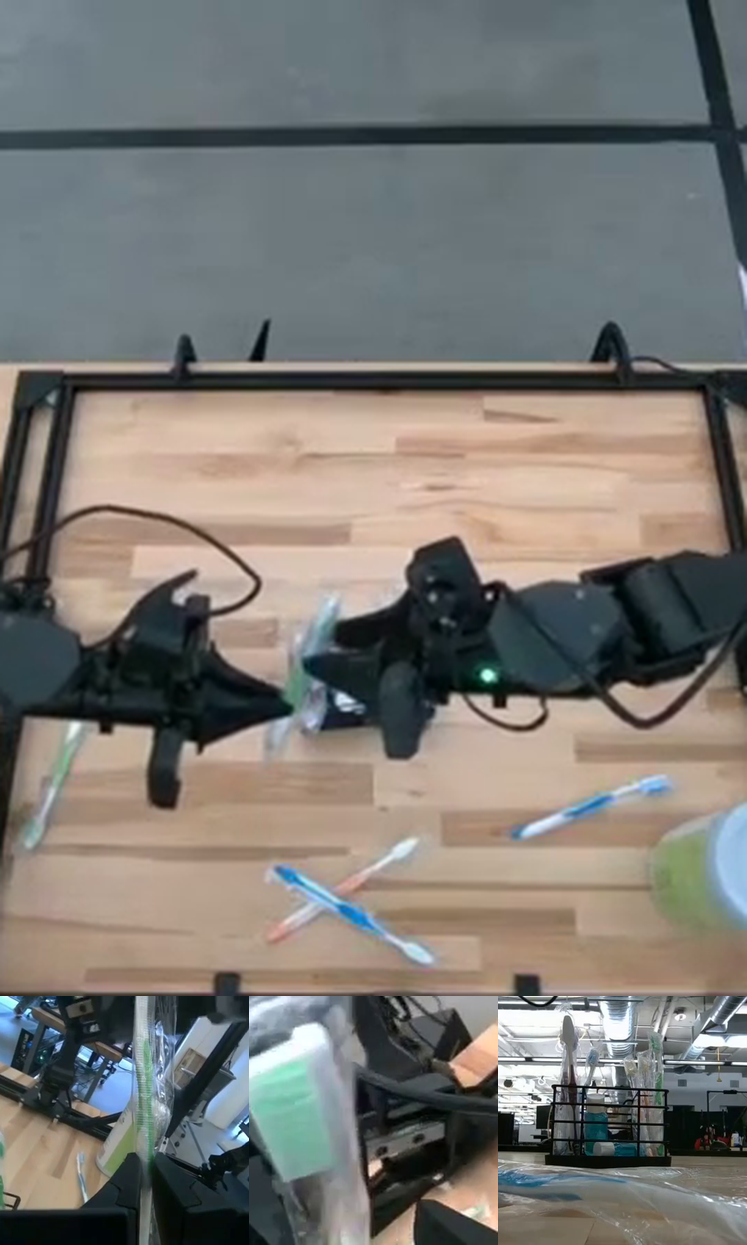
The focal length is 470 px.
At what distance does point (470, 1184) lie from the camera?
0.595 m

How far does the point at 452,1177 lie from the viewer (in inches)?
24.27

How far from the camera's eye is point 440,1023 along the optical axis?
209.3 centimetres

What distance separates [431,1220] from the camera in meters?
0.098

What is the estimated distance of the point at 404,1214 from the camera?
2.019 ft

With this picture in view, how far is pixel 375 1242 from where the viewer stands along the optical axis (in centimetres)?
60.8

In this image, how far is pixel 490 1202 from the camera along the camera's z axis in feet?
1.844

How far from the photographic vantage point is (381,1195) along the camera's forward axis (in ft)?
2.040
